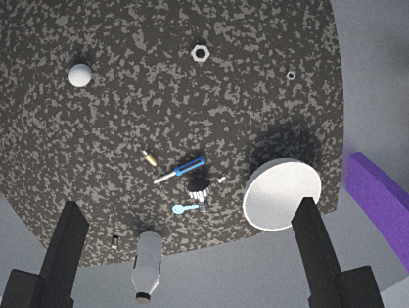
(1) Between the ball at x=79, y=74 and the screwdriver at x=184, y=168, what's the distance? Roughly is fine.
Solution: Roughly 0.25 metres.
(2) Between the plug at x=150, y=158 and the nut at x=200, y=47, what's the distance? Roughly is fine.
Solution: Roughly 0.21 metres.
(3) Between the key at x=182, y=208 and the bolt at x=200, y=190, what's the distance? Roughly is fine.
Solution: Roughly 0.09 metres.
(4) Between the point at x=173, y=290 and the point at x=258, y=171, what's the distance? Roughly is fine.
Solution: Roughly 2.19 metres.
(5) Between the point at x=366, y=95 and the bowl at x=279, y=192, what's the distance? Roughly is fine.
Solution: Roughly 1.31 metres.
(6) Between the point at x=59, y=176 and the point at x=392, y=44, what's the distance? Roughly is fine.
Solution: Roughly 1.96 metres.
